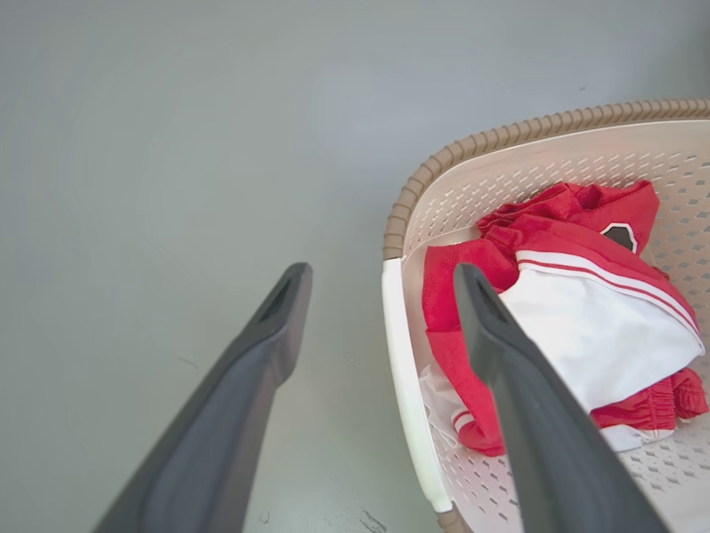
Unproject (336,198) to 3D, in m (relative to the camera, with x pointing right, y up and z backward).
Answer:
(-0.016, 0.061, -0.318)

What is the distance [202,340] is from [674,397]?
0.349m

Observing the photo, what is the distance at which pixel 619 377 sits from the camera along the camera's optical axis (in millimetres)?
242

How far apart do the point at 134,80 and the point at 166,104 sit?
0.125 feet

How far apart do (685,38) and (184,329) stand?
1.954 ft

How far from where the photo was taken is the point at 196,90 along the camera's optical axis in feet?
1.064

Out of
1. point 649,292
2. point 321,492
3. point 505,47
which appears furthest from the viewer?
point 505,47

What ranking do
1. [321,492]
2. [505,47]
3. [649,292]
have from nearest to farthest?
[649,292], [321,492], [505,47]

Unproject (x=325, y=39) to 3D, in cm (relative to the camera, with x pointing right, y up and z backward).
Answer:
(-2.8, 21.8, -33.7)

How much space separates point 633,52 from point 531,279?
0.315 metres

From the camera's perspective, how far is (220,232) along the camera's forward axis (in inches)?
12.18

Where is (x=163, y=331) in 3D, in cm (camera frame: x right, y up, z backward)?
(-15.4, -5.2, -29.8)

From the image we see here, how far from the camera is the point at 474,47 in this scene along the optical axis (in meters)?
0.344

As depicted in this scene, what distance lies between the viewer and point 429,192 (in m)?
0.194

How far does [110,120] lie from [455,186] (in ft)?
1.005

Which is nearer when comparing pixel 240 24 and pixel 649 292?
pixel 649 292

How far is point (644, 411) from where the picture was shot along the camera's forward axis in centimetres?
23.3

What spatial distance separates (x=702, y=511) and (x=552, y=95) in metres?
0.344

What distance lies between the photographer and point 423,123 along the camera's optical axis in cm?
33.1

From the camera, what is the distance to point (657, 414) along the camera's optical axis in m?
0.230

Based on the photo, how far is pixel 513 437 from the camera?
0.223ft

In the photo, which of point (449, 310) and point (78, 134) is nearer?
point (449, 310)
